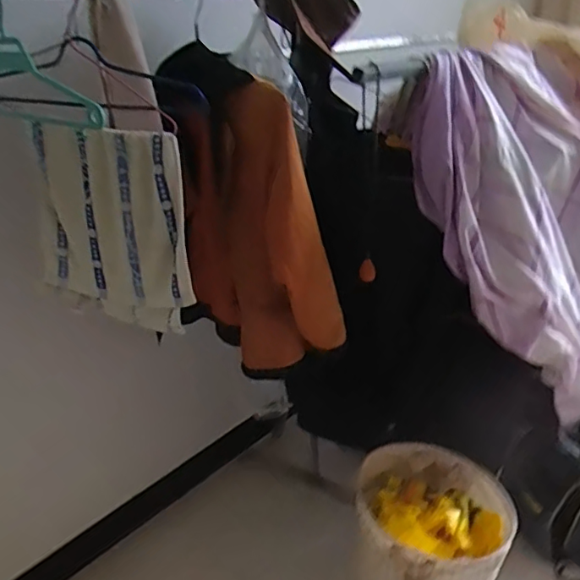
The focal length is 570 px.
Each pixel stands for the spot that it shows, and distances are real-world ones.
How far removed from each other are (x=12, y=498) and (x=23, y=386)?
0.333m

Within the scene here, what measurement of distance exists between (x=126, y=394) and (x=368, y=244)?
2.227 feet

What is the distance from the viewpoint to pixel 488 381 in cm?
143.4

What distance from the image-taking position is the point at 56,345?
44.27 inches

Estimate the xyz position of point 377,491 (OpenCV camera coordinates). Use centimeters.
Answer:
(21.8, 50.1, 141.0)

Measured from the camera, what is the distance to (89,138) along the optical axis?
99.1 centimetres

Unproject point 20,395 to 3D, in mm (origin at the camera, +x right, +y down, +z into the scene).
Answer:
(-547, 214, 1150)

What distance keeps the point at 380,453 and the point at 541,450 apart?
430 mm

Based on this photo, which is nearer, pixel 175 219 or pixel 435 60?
pixel 175 219

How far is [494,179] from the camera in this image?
1092 millimetres

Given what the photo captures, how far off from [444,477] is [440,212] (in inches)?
26.60

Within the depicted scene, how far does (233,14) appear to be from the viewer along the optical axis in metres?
1.291

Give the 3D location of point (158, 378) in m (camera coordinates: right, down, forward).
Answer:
(-0.324, 0.217, 1.395)

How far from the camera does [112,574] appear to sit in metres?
1.522

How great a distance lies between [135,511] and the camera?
62.53 inches

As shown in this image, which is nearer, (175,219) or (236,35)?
(175,219)

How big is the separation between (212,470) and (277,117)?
45.78 inches

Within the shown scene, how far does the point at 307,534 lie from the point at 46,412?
3.199ft

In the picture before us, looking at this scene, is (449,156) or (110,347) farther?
(110,347)

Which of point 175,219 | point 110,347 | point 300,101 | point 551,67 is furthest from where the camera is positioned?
point 551,67

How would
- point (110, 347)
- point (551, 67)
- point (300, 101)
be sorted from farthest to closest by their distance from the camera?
point (551, 67) → point (110, 347) → point (300, 101)

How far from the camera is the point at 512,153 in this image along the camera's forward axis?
1.104m

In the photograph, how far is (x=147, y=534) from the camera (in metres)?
1.618
